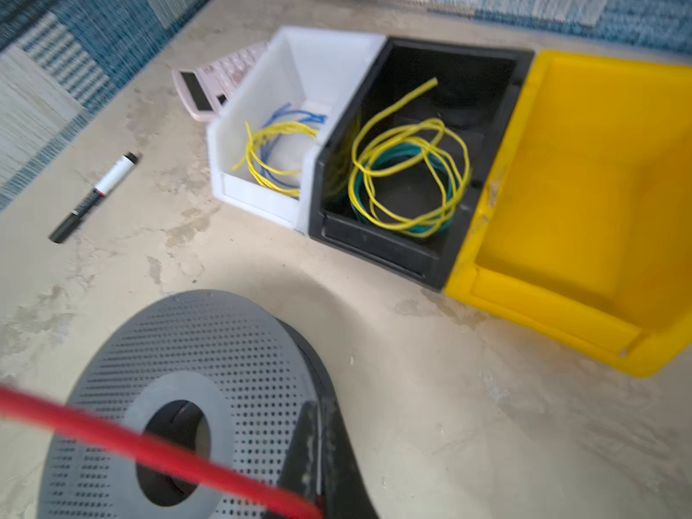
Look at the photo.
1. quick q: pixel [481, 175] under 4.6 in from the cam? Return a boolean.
False
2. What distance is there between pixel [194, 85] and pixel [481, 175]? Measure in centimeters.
37.5
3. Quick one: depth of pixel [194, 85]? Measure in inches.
14.6
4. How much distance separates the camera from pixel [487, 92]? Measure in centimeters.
25.6
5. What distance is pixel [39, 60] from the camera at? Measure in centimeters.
41.4
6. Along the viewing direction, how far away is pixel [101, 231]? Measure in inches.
13.7
